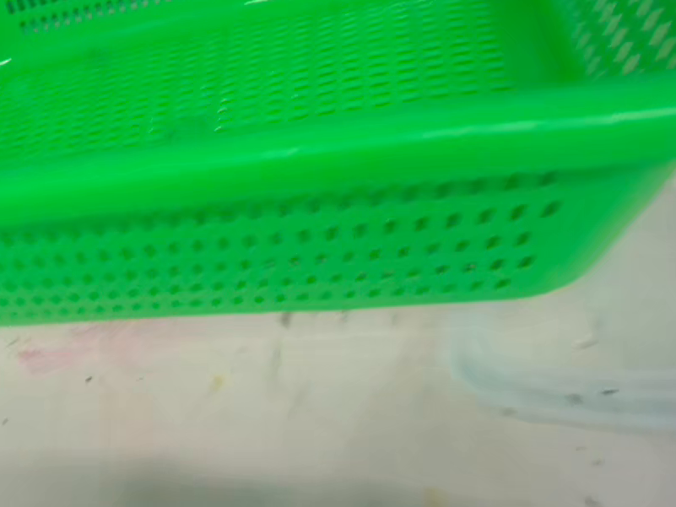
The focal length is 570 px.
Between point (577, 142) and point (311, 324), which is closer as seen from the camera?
point (577, 142)

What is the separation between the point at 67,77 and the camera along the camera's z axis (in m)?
0.320

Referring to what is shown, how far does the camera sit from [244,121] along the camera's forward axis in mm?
275

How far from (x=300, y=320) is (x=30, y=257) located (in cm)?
9.5

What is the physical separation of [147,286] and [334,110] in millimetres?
129

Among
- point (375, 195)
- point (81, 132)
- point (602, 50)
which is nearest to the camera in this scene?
point (375, 195)

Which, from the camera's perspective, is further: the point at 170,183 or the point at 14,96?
the point at 14,96

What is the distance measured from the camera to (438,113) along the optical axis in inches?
4.86

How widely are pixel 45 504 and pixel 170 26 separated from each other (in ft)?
0.854

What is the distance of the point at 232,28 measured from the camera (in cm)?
32.7

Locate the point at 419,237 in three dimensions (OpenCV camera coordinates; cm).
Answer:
(2.0, -0.3, 16.5)

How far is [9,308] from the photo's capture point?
0.629ft

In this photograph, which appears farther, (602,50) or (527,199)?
(602,50)

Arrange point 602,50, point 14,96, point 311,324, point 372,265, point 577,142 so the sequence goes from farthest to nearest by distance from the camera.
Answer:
point 14,96 > point 602,50 > point 311,324 > point 372,265 > point 577,142

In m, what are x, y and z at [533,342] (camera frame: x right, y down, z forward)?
(0.058, 0.027, 0.197)

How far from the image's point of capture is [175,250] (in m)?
0.165

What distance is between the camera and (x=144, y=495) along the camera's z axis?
0.170 meters

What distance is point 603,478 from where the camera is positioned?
0.566 ft

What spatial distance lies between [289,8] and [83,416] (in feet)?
0.780

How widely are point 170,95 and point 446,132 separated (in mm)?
216

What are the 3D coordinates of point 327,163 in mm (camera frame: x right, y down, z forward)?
(-4, -17, 123)

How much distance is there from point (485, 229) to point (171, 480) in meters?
0.117

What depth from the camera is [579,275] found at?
0.200 m
